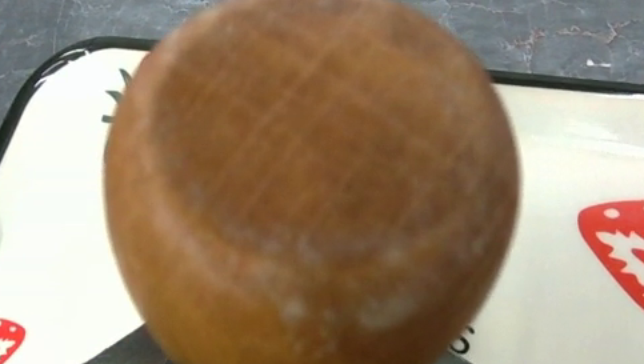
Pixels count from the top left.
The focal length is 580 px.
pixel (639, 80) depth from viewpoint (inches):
9.4
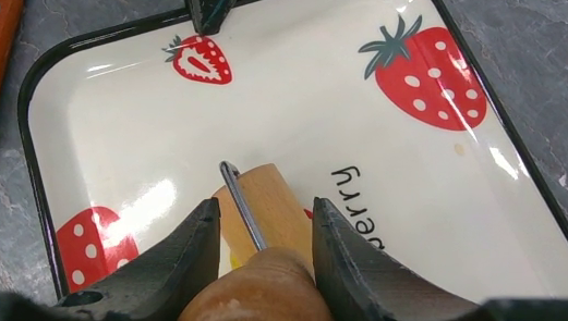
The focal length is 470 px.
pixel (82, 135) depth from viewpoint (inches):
10.5
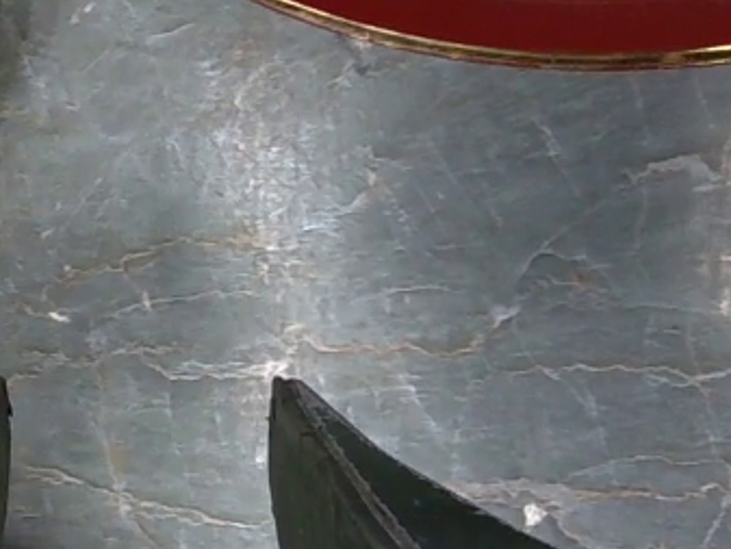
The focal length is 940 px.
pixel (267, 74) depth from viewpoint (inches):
8.1
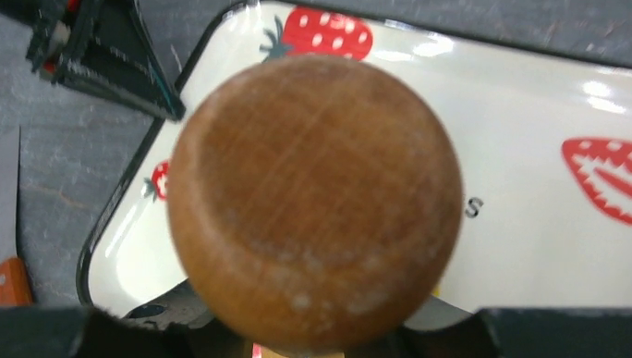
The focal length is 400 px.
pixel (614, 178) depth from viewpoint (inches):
8.7
